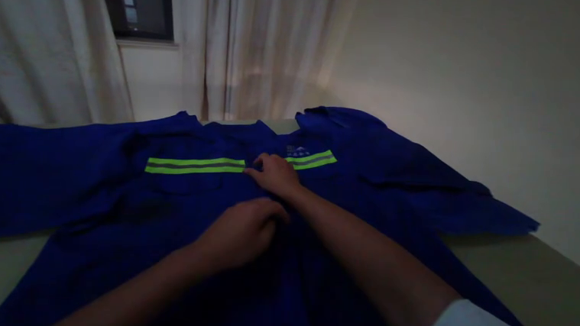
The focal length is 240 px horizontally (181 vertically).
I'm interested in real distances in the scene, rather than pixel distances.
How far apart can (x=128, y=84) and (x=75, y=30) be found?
0.454 metres

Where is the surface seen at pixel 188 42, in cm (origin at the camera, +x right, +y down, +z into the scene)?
(-53.1, -81.4, 104.3)

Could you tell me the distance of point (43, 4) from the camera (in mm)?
652

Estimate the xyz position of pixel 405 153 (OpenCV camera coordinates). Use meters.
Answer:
(0.310, -0.037, 0.676)

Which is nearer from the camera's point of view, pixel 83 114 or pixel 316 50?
pixel 83 114

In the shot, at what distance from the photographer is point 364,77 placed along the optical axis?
1413mm

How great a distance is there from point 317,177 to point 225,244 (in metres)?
0.314

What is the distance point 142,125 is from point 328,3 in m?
1.294

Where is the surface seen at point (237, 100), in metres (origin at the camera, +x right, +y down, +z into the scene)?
(-0.353, -0.540, 1.490)

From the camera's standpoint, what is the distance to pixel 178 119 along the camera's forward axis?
630 mm

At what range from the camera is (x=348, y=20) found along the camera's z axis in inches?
46.28

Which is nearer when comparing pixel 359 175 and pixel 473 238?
pixel 473 238

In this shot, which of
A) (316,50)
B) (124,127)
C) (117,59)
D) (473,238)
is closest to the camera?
(473,238)

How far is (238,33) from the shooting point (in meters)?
1.023

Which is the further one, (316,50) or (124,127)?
(316,50)

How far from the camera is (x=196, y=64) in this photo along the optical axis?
45.86 inches

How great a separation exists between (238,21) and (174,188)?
3.526 feet

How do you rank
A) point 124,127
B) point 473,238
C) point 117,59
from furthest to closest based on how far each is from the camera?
point 117,59, point 124,127, point 473,238

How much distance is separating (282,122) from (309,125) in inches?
39.89

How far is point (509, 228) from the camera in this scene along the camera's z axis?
0.512 meters

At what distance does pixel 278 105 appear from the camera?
5.206 ft

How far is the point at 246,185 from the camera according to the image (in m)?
0.547

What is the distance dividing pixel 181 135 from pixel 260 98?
1049 millimetres
